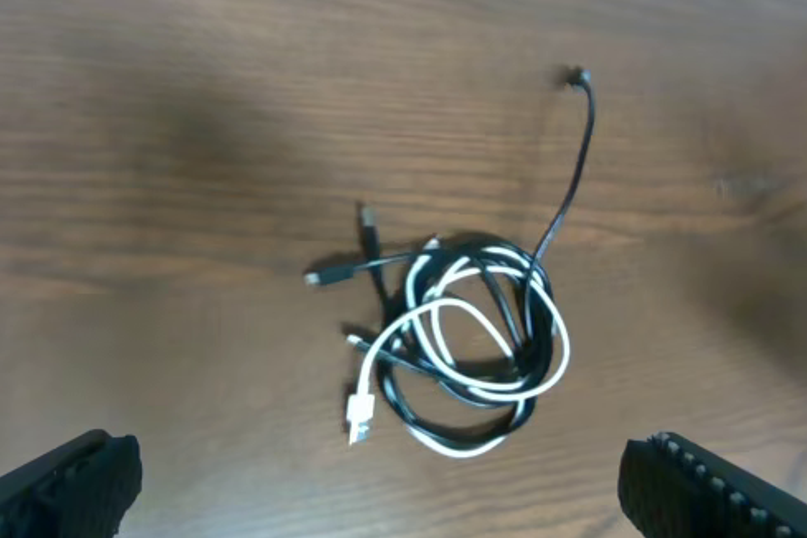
Which direction and how far sideways to align the fingertips with the white plug near [358, 415]?
=> left 0.5 inches
By how much should the gripper move forward to bring its tips level with the white plug near [358, 415]?
a: 9.3 inches
b: 13.4 inches
c: 6.5 inches
=> c
